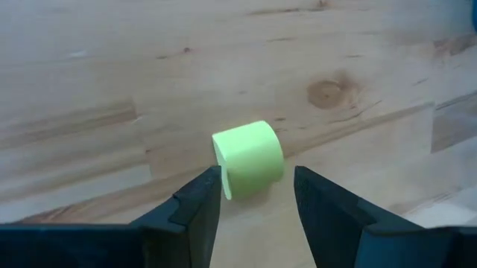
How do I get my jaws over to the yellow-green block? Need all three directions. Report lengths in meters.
left: 0.006 metres, up: 0.010 metres and forward: 0.005 metres
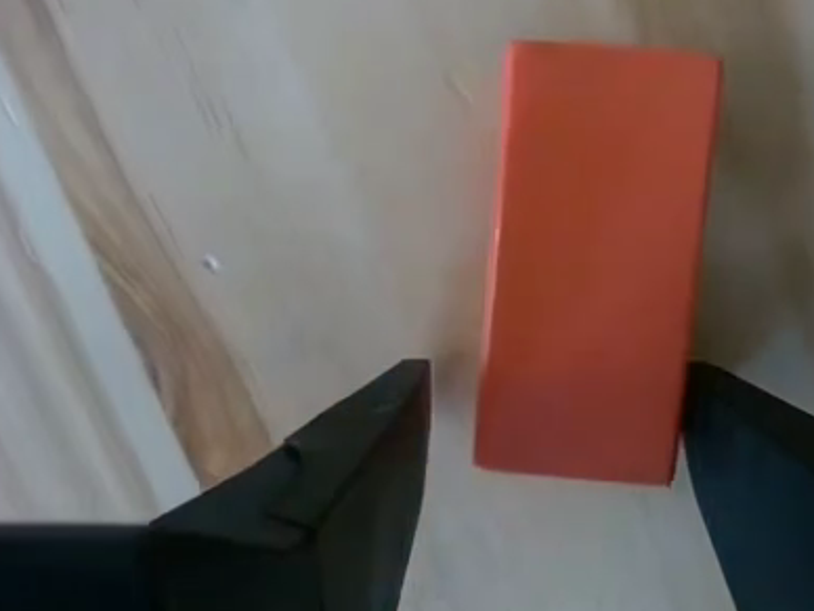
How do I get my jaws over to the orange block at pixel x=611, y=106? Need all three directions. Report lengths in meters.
right: 0.004 metres, up: 0.046 metres and back: 0.005 metres
